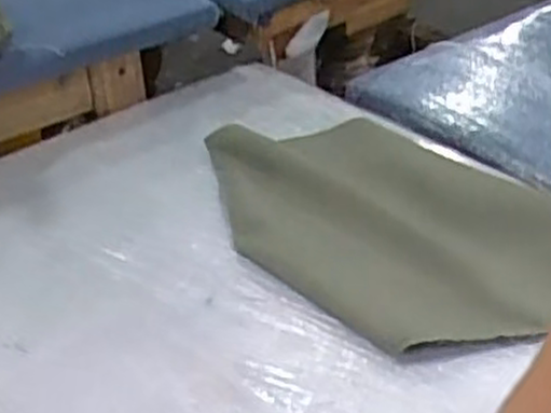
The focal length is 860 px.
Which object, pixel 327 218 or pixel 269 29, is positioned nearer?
pixel 327 218

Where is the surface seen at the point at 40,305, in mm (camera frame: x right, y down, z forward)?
(-248, 106, 936)

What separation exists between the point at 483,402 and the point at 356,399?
123mm

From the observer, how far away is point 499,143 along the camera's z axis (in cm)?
118.6

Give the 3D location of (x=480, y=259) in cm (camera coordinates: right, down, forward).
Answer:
(23.5, 6.1, 96.6)

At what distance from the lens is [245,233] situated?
1.023 m

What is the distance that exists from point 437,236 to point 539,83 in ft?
1.420

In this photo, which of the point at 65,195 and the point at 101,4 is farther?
the point at 101,4

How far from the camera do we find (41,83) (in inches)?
48.59

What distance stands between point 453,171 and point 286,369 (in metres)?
0.392

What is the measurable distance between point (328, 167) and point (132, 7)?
0.515 metres

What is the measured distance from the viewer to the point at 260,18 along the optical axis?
1.398 m

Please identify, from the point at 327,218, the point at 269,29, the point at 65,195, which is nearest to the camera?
the point at 327,218

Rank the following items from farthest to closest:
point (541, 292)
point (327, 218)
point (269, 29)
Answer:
1. point (269, 29)
2. point (327, 218)
3. point (541, 292)

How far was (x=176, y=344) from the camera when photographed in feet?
2.926

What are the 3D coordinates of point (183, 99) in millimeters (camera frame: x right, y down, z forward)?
(-138, -164, 1336)

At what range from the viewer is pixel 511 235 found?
988 mm

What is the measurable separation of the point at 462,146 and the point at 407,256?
0.913 ft

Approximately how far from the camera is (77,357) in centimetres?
87.5

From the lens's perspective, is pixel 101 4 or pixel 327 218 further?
pixel 101 4

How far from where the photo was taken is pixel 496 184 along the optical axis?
3.481ft

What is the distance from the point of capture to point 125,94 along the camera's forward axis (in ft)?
4.422

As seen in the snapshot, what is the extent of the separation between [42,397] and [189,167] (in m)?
0.412
